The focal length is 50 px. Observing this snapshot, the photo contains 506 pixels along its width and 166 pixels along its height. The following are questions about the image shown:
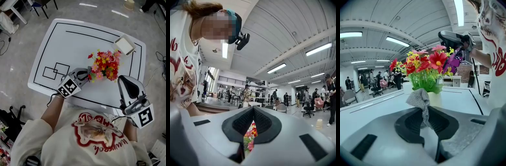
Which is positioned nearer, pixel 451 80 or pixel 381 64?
pixel 451 80

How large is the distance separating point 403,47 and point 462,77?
4.151 meters

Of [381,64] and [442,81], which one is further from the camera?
[381,64]

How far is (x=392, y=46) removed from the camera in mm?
2512

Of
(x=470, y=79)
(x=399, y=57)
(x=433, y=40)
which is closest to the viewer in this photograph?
(x=470, y=79)

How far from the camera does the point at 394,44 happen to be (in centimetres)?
232.3

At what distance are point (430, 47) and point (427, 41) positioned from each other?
449 millimetres

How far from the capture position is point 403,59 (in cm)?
448.2

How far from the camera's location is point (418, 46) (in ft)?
9.119

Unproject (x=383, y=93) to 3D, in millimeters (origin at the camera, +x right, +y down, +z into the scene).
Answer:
(-2454, 663, 2566)

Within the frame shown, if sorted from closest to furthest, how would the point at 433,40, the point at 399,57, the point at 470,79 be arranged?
the point at 470,79, the point at 433,40, the point at 399,57

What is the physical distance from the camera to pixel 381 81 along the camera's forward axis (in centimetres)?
353.6

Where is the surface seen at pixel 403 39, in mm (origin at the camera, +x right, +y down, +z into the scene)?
(-1106, -2375, 2006)

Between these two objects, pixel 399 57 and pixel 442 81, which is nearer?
pixel 442 81

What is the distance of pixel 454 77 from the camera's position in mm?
1990

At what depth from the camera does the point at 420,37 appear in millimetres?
2051

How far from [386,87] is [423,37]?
5.005 m

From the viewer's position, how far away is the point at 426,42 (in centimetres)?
258.4

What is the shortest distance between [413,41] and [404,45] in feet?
3.252

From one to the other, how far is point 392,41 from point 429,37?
6.210ft

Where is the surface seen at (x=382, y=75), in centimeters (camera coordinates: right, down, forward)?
(-465.1, -81.0, 466.5)

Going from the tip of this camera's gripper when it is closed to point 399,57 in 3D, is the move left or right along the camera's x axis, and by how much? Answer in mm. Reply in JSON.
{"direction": "left", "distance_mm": 2357}

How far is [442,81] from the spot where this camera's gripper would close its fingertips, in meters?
2.786

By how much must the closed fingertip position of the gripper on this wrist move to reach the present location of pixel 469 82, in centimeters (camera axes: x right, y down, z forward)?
(234.0, -6.5, 178.6)

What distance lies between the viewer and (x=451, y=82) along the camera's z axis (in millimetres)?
2393

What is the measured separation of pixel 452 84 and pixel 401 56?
4.859 meters
